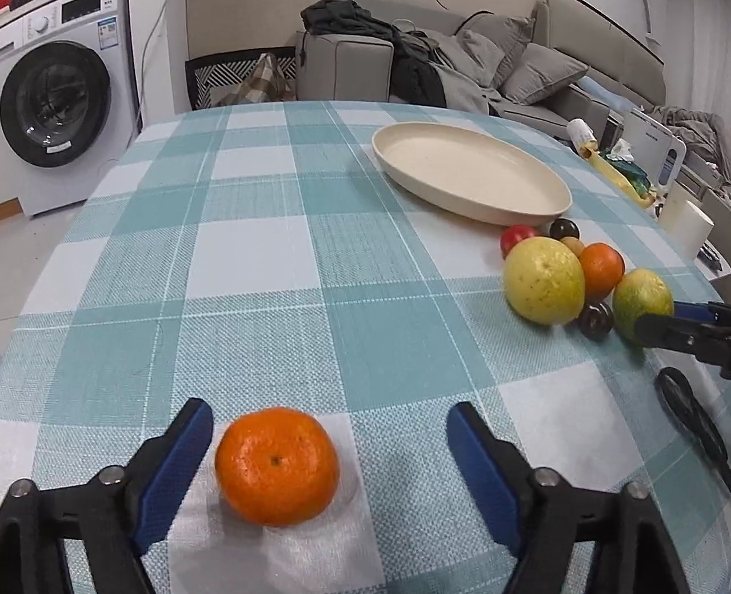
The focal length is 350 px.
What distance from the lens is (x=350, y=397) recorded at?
16.7 centimetres

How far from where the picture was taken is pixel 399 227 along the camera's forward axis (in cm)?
27.8

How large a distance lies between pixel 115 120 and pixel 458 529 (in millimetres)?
1631

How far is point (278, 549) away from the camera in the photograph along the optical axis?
11.0 cm

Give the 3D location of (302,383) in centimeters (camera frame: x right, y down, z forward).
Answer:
(-3.1, 4.3, 16.9)

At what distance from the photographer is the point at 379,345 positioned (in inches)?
7.54

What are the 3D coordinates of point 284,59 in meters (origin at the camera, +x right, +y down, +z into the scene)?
(-0.474, -1.532, 1.836)

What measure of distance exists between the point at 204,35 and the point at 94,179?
1.198 m

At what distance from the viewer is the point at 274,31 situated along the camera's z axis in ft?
5.531

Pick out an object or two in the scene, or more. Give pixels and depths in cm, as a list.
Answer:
- small orange mandarin (278,465): 10.4 cm
- teal-and-white checked tablecloth (252,235): 25.0 cm

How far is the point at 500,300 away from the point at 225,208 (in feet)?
0.752

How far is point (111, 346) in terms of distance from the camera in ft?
0.538

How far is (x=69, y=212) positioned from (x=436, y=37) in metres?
2.013

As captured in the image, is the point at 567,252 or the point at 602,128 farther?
the point at 602,128

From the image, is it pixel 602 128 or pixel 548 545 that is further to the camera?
pixel 602 128

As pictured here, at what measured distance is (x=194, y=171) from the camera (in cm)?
32.8

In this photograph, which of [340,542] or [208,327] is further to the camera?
[208,327]

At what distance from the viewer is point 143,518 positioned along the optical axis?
0.174 feet
